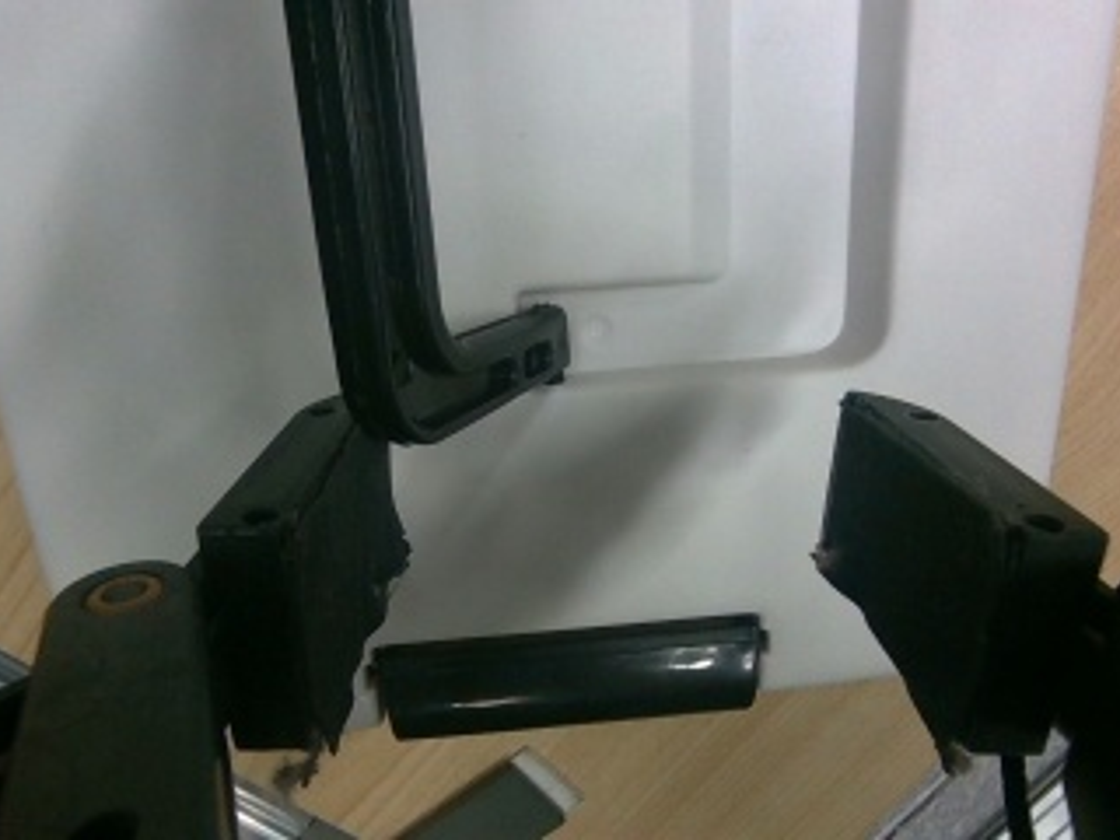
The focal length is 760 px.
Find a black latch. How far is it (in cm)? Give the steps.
Position in the image: (572, 673)
Edges: (378, 694), (761, 660)
Span in the image = √((761 - 378)² + (694 - 660)²) = 385 px
Actual span ≈ 7.0 cm
Distance from the camera = focal length × actual span / span in the image = 760 × 7.0 / 385 = 13.8 cm
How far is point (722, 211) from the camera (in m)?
0.121
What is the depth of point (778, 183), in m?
0.121
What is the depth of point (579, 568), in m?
0.136
